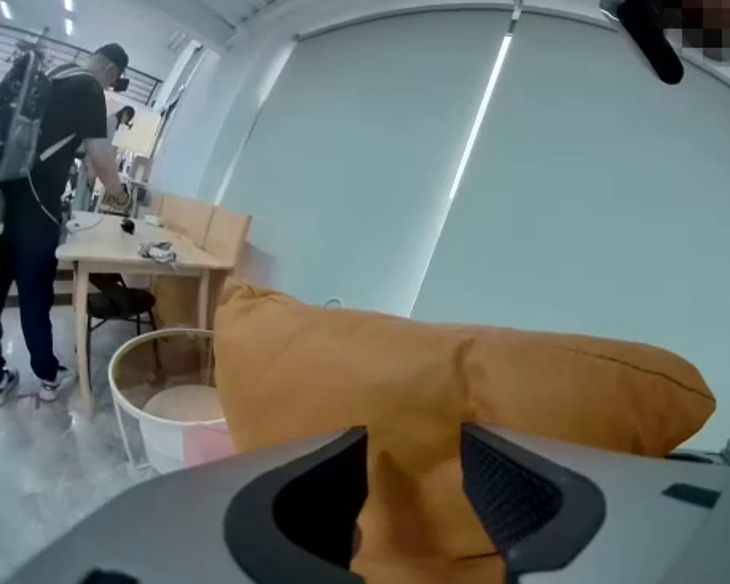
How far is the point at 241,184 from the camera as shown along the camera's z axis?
1.666 m

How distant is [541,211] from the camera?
0.705m

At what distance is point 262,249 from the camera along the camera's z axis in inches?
58.82

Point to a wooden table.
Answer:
[141,252]

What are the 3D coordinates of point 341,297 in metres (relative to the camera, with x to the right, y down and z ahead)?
(-0.113, 0.026, 1.181)

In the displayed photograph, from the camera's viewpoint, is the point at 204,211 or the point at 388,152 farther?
the point at 204,211

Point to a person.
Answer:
(51, 182)

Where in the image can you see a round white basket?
(172,390)

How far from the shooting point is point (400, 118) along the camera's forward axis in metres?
1.027

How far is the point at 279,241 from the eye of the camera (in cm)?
141.2

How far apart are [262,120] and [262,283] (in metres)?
1.253

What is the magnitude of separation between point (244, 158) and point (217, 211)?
59.1 cm

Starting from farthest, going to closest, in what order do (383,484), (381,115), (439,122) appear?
(381,115) → (439,122) → (383,484)

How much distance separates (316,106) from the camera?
4.353 ft

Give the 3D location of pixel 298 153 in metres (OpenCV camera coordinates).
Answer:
(-0.418, -0.827, 1.367)

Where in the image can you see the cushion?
(442,374)

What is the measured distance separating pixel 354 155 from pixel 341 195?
0.712ft

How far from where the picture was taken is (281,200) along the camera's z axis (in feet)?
4.661

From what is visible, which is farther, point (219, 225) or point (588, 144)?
point (219, 225)

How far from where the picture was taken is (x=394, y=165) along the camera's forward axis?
1.038 meters

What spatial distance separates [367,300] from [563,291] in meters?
0.809
